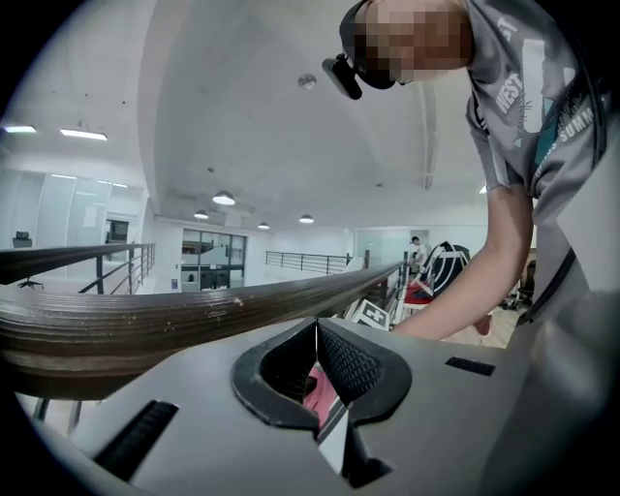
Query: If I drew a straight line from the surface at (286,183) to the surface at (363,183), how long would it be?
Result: It's about 2.82 m.
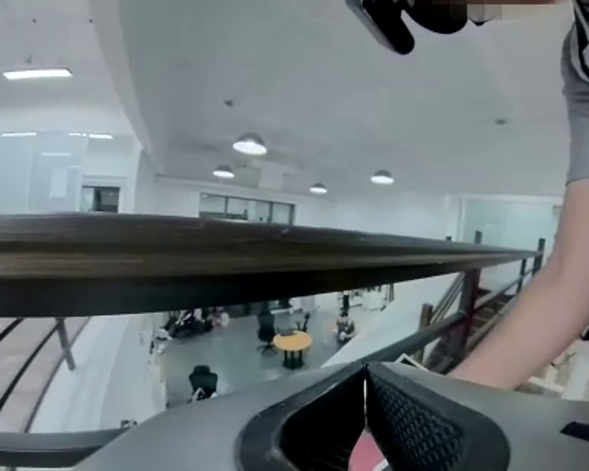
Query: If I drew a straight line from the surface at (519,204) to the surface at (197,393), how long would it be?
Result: It's about 8.74 m.
